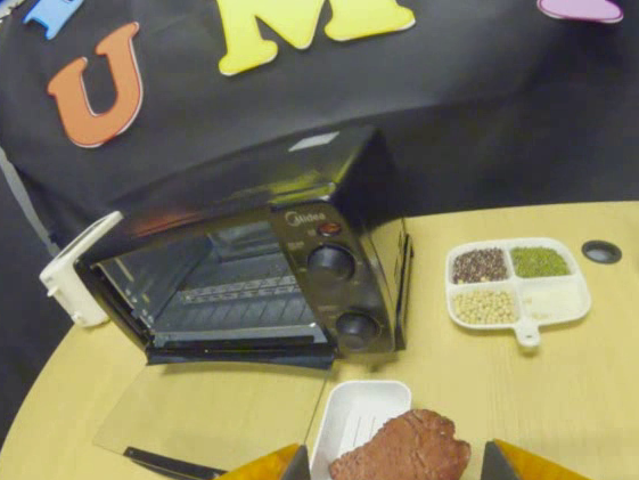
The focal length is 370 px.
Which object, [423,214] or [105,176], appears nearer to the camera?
[423,214]

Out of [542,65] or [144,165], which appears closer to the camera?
[542,65]

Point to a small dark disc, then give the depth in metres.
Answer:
[601,252], 0.376 metres

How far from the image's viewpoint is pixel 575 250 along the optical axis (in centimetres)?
39.8

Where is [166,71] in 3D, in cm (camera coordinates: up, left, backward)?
(39.8, 32.1, -60.5)

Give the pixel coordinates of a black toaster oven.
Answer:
(260, 255)

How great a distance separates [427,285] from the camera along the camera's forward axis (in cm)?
42.3

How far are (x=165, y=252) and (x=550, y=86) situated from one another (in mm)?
666

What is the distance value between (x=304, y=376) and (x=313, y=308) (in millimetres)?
102

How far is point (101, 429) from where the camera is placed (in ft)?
1.206

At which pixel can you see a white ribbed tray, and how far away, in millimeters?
[363,426], 258 millimeters

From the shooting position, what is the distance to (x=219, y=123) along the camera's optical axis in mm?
651

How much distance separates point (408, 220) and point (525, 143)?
265mm

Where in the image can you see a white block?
(80, 304)

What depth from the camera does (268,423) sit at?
311 millimetres

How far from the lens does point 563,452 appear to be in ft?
0.605

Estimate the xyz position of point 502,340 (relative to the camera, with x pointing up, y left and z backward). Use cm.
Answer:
(-10.7, -17.5, -30.9)

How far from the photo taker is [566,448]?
18.6cm

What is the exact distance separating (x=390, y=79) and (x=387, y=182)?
0.278m

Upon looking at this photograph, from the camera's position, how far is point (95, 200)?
77.9 centimetres

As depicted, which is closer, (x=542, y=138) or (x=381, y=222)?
(x=381, y=222)
